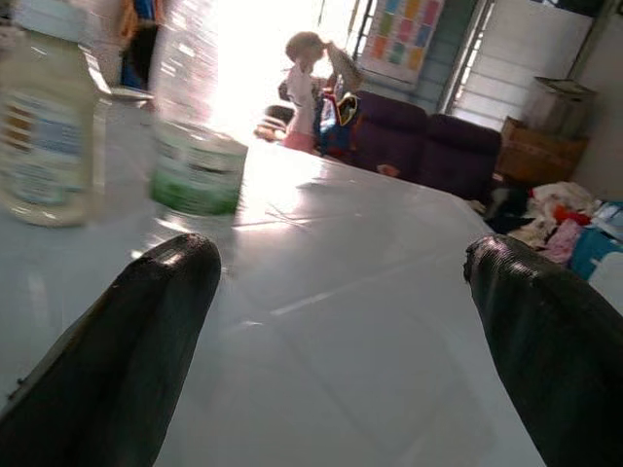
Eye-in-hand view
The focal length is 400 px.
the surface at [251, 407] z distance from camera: 6.7in
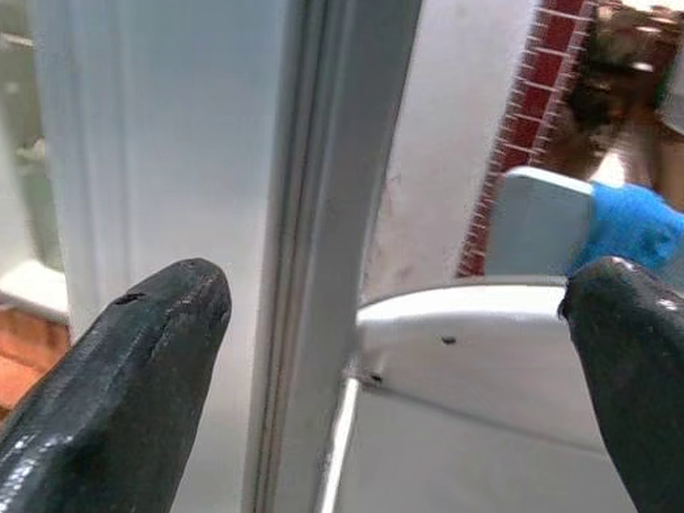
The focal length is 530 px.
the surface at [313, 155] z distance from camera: 6.6in
